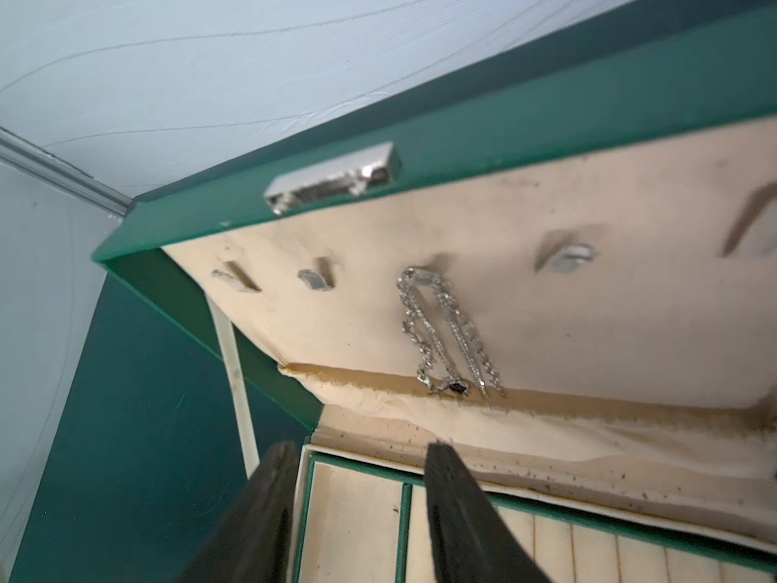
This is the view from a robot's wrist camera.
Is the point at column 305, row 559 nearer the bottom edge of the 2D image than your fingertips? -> Yes.
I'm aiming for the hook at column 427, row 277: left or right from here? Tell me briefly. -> I'm going with right.
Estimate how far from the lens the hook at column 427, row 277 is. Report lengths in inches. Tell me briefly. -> Maybe 4.8 inches.
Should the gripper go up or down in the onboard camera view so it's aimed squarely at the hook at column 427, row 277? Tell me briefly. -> Shift up, then it points at the hook at column 427, row 277.
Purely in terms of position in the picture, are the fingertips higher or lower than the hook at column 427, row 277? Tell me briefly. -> In the picture, the fingertips appear lower than the hook at column 427, row 277.
